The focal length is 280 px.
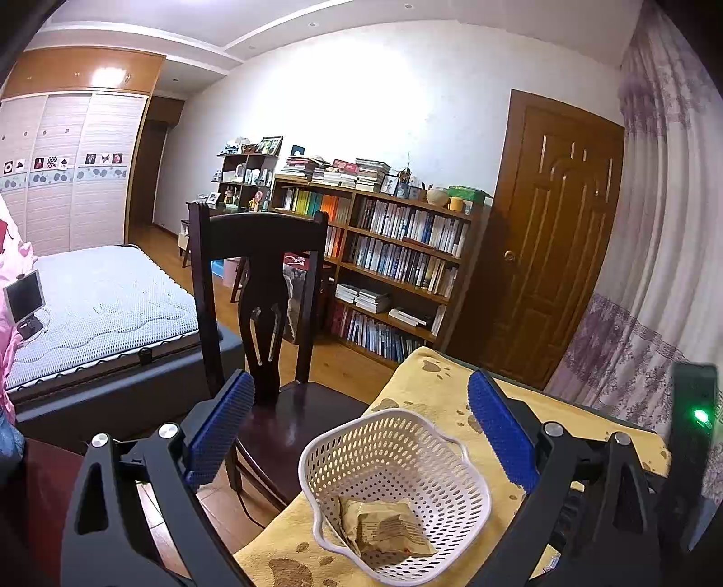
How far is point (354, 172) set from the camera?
5.785ft

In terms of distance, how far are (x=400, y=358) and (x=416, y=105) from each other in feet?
6.06

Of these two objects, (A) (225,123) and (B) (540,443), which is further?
(A) (225,123)

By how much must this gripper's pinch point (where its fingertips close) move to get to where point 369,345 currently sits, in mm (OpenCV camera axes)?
(75, 320, 1854)

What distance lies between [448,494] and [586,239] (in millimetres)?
1781

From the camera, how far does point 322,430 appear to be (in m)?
0.70

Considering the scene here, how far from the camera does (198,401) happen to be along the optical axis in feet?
3.44

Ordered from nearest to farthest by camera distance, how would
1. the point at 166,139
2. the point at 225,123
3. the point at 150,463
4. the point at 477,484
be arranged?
the point at 150,463
the point at 477,484
the point at 225,123
the point at 166,139

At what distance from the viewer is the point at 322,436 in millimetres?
221

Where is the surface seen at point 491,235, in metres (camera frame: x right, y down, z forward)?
(0.846, -0.389, 1.609)

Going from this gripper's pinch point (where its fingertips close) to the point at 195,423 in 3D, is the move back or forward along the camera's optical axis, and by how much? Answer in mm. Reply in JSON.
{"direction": "back", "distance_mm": 58}

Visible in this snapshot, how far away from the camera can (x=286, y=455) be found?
578mm

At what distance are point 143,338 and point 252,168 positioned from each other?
2.18m

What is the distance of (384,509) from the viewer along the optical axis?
0.19m

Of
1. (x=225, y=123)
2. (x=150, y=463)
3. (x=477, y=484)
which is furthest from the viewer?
(x=225, y=123)

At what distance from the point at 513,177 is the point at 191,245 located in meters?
1.76

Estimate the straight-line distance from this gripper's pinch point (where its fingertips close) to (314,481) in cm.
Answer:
18.3

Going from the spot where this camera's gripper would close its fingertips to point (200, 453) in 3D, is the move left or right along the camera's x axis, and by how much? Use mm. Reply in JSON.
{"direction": "left", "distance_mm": 48}

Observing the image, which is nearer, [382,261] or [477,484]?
[477,484]

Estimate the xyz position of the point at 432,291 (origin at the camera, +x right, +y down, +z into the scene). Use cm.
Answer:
(45.6, -2.5, 168.8)

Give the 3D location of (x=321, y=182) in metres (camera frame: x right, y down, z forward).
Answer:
(-0.271, -0.832, 1.909)

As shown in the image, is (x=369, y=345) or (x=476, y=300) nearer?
(x=476, y=300)

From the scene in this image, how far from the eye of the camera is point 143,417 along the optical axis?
2.593 ft

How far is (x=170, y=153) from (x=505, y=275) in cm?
555.5

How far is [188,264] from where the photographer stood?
9.179ft

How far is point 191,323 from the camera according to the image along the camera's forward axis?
108.4cm

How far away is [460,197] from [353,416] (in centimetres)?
131.0
